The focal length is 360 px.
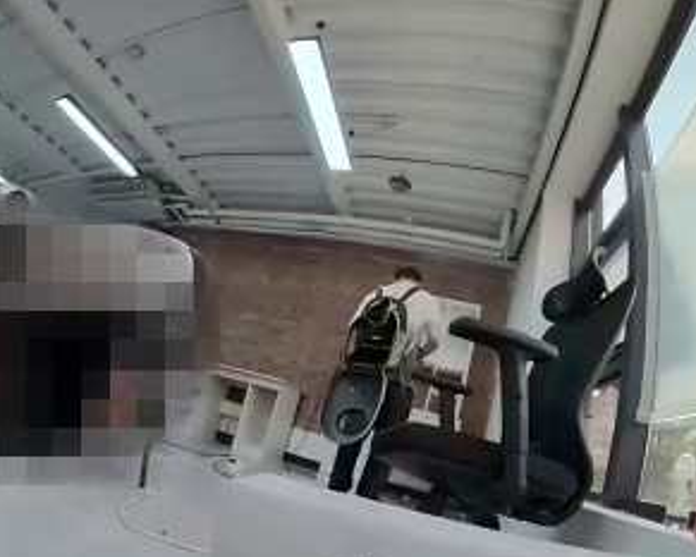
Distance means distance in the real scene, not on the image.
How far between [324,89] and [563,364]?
2.286m

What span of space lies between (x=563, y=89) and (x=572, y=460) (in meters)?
2.258

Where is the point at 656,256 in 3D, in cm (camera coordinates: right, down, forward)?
(136.1, -18.4, 135.7)

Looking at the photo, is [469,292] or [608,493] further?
[469,292]

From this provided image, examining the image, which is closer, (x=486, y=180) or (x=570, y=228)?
(x=570, y=228)

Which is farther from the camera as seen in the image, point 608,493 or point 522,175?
point 522,175

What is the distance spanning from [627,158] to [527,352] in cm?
172.3

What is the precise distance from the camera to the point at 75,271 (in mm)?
100

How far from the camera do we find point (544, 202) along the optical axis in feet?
8.969

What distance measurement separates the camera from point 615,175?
2162 millimetres

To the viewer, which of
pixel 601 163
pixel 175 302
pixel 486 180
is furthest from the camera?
pixel 486 180

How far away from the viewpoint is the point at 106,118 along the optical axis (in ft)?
11.999

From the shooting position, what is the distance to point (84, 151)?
13.983 ft

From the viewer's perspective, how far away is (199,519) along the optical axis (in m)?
0.990

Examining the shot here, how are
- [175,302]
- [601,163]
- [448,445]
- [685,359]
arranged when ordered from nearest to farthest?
[175,302]
[448,445]
[685,359]
[601,163]

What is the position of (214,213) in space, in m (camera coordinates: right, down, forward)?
(-1.648, -0.845, 4.543)

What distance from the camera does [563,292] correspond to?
1.174 m

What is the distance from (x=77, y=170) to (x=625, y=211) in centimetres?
593.4

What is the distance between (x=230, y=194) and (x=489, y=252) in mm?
3187

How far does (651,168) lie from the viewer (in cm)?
158.4

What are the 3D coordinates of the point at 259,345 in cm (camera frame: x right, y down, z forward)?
(-99.2, 71.4, 394.5)

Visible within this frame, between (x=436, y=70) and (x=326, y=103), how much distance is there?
785 mm

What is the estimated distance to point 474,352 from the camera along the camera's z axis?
3245 millimetres
